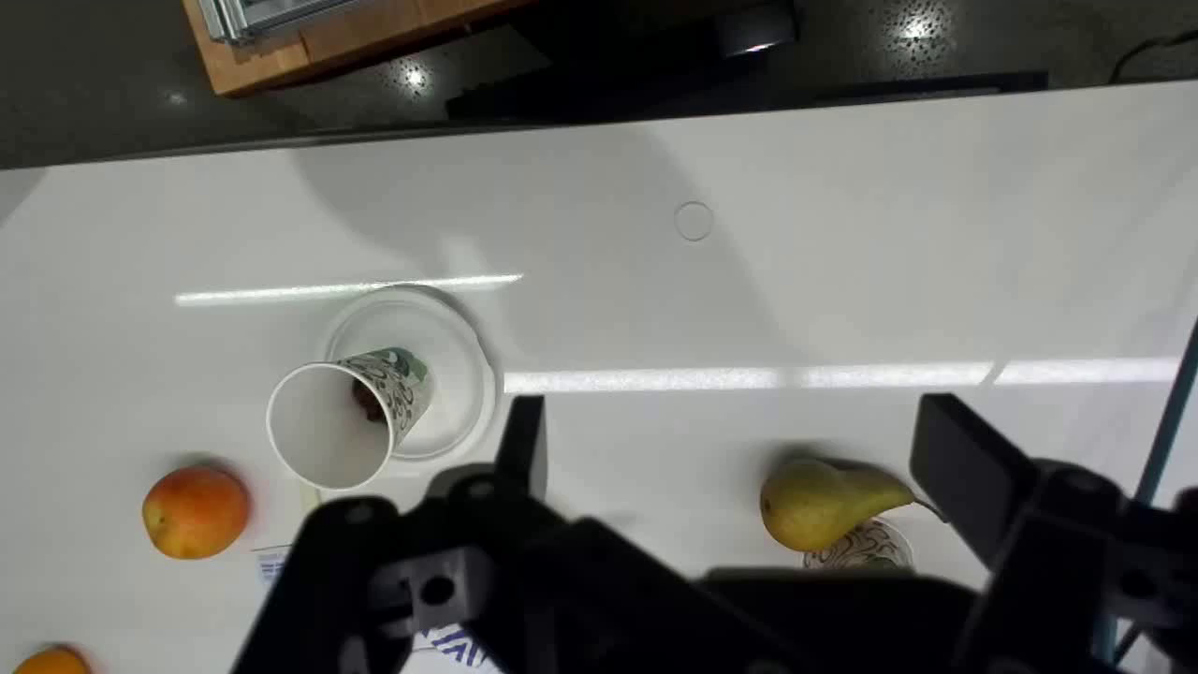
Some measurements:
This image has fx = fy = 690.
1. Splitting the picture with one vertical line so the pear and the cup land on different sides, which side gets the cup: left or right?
left
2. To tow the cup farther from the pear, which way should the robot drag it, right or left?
left
